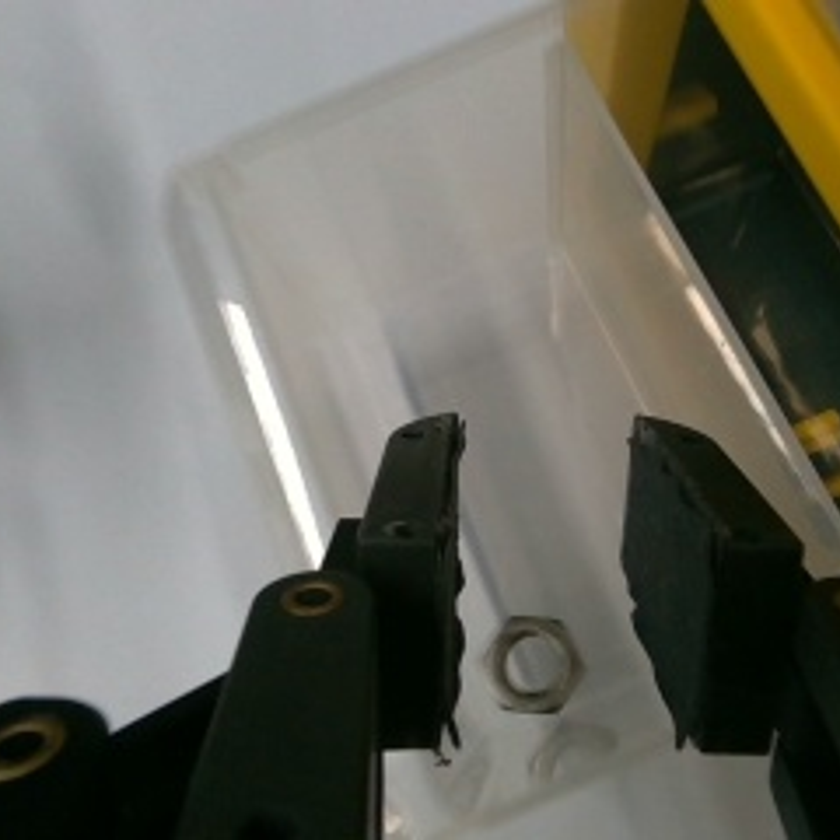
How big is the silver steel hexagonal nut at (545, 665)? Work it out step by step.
Actual size ≈ 2.2 cm
Endpoints: (484, 665), (582, 665)
Size in the image = 582 - 484 = 98 px
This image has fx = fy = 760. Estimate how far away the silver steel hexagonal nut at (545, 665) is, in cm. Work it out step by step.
Distance = focal length × actual size / size in the image = 760 × 2.2 / 98 = 17.1 cm
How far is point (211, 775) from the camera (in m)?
0.050
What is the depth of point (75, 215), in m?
0.254
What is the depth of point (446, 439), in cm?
9.8
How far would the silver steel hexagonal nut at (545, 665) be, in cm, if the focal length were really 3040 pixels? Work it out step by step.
Distance = focal length × actual size / size in the image = 3040 × 2.2 / 98 = 68.2 cm
